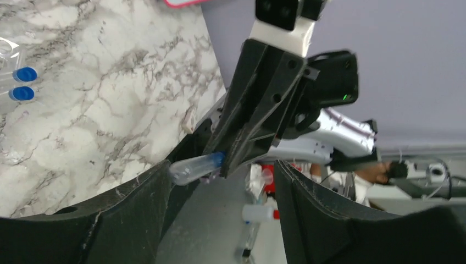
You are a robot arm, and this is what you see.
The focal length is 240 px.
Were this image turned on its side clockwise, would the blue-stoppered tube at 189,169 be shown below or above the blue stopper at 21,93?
below
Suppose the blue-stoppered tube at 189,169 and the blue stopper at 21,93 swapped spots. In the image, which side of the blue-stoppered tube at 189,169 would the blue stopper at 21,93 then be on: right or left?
right
